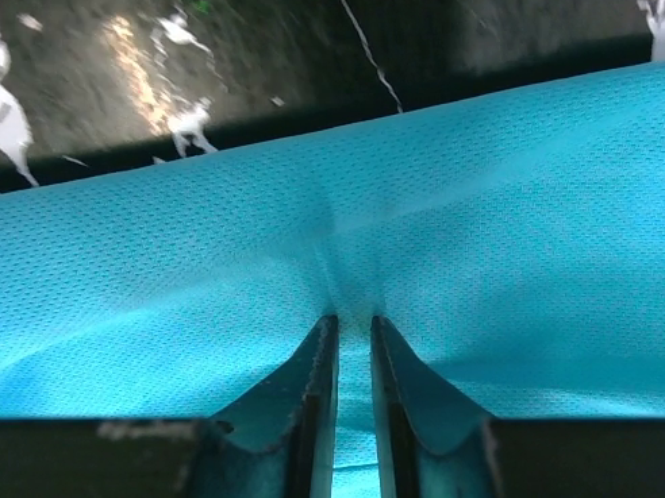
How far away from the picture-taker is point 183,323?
0.140m

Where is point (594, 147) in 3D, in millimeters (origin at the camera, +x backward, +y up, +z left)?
(-118, 23, -60)

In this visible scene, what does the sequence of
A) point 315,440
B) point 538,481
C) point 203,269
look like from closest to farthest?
point 538,481 → point 315,440 → point 203,269

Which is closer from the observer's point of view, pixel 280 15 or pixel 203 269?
pixel 280 15

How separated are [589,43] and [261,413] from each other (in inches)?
3.90

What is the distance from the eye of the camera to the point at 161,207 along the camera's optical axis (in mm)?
125

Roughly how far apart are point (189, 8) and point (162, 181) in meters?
0.038

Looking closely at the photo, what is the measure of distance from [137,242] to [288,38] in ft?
0.191

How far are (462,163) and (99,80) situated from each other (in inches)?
3.16

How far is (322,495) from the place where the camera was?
0.309 feet

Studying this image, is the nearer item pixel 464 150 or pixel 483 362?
pixel 464 150

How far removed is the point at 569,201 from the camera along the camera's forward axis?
0.126 m

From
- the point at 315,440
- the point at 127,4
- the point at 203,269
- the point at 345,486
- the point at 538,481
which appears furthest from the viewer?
the point at 345,486

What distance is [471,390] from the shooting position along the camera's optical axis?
147 millimetres

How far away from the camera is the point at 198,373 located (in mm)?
146

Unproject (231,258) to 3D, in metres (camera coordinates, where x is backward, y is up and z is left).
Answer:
(-0.130, -0.002, 0.024)

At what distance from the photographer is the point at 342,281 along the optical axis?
0.442 feet

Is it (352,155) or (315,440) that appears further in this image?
(352,155)

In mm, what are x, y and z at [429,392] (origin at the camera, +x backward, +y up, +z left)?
(-89, -24, -17)

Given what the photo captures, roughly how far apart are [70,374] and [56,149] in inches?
2.43

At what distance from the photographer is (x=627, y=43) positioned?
0.110 meters

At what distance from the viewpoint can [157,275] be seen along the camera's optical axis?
0.131 metres

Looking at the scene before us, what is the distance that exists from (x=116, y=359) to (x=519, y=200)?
112mm
